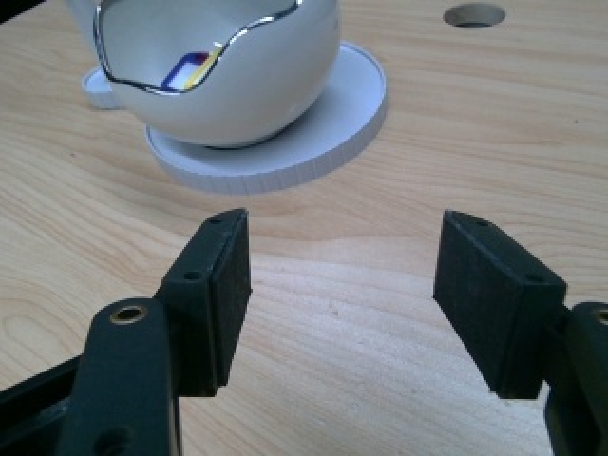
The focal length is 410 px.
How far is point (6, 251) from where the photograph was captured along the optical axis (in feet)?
0.808

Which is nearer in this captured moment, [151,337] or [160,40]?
[151,337]

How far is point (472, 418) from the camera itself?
5.82 inches

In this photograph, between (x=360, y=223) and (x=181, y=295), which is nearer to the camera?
(x=181, y=295)

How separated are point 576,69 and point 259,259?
9.83 inches

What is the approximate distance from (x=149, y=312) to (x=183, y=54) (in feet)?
0.822

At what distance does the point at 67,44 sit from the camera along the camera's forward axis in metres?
0.441

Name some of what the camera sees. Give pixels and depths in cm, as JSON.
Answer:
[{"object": "bowl", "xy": [223, 86], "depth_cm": 19.0}, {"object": "base disc", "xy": [327, 133], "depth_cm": 24.5}]

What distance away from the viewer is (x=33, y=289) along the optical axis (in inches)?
8.77

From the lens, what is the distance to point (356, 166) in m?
0.245

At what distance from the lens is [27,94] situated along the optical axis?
380 mm

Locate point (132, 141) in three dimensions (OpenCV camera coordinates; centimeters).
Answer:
(-12.4, -6.3, 30.0)

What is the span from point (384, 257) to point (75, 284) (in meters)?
0.163

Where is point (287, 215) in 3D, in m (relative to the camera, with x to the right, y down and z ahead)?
(-0.009, -0.007, 0.228)

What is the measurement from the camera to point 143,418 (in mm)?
48

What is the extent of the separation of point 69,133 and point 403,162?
0.256 m

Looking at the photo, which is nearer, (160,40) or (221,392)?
(221,392)

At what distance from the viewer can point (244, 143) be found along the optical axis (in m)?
0.234
